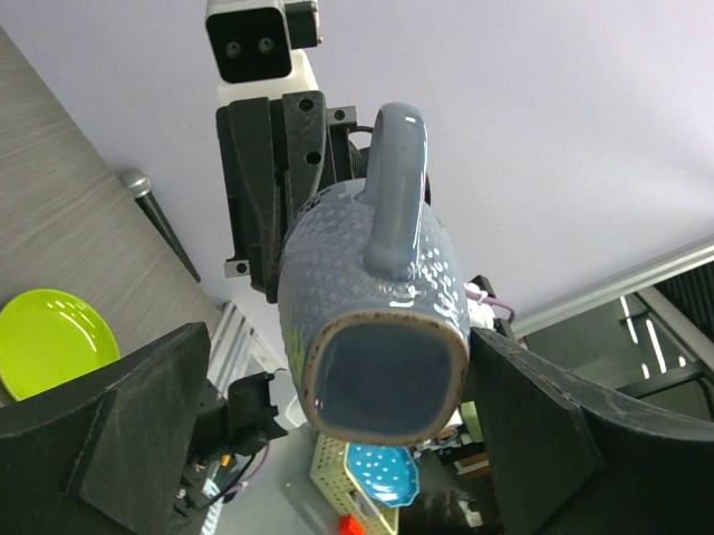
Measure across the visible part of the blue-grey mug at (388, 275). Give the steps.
Physical size ≈ 5.5 cm
Opposite edges: (278, 292), (457, 265)
Size in the image = √((457 - 278)² + (292 - 265)²) = 181 px
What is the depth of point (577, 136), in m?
0.757
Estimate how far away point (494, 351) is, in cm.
11.8
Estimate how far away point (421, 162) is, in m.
0.134
